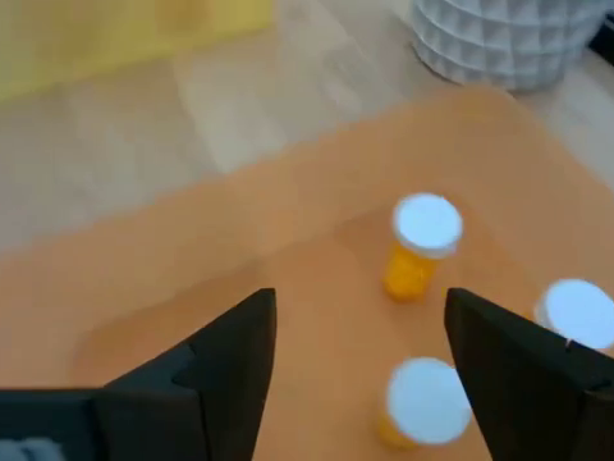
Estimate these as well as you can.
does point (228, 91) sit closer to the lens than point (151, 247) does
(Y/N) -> N
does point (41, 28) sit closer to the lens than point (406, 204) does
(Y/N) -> N
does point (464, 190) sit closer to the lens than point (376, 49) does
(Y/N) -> Y
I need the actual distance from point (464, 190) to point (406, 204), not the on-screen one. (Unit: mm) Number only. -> 98
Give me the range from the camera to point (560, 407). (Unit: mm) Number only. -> 61
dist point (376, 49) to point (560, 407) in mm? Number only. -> 312
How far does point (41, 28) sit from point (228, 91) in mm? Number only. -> 122
